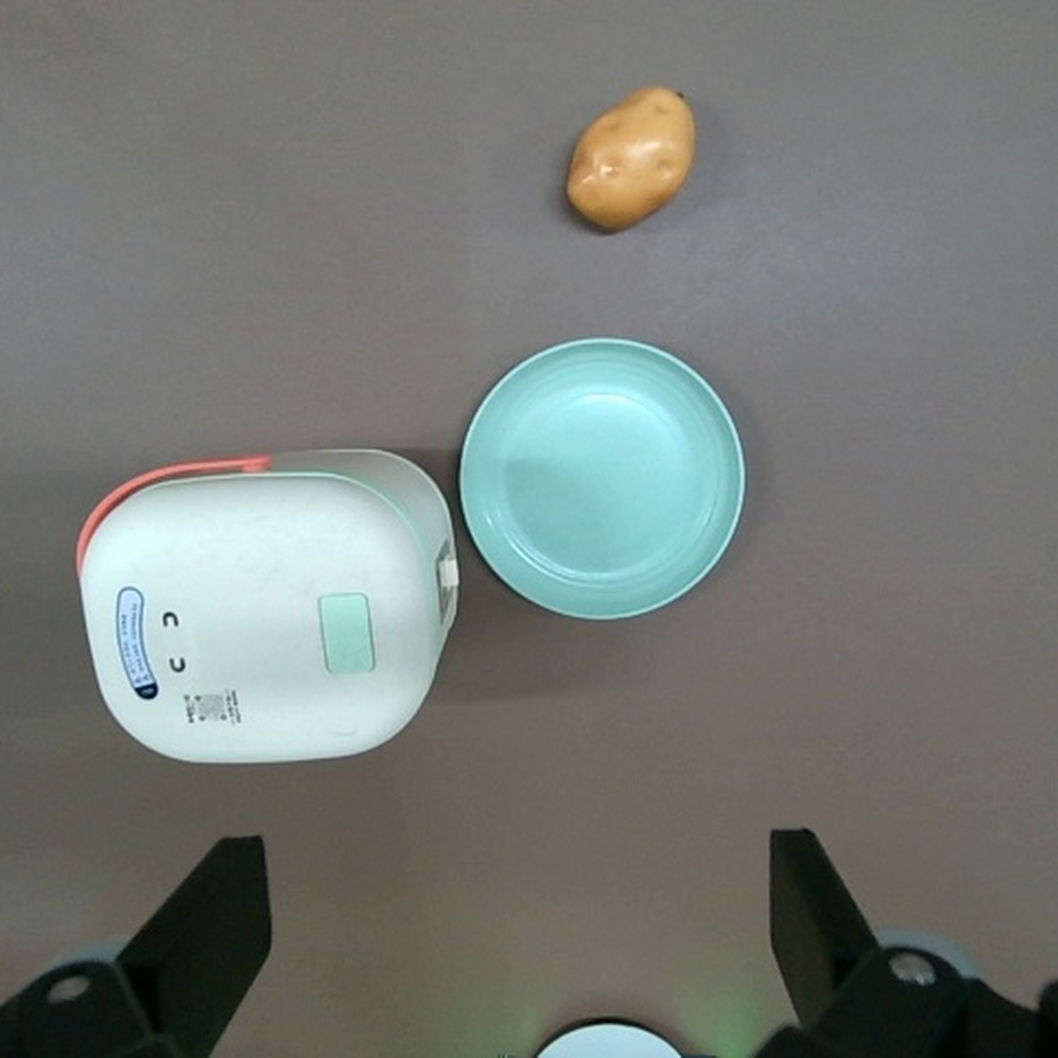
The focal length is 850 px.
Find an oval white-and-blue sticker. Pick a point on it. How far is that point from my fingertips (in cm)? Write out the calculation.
Where the fingertips would meet: pixel (527, 822), depth: about 15.5 cm
Oval white-and-blue sticker: pixel (133, 644), depth: about 45.2 cm
Ahead = object depth - fingertip depth = 45.2 - 15.5 = 29.7 cm
Right of the fingertips: about -23.0 cm
Down from the fingertips: about 0.8 cm
Distance = sqrt(ahead^2 + right^2 + down^2) = sqrt(29.7^2 + (-23.0)^2 + 0.8^2) = 37.6 cm
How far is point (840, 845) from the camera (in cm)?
68.5
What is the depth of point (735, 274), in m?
0.589
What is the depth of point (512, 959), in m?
0.708
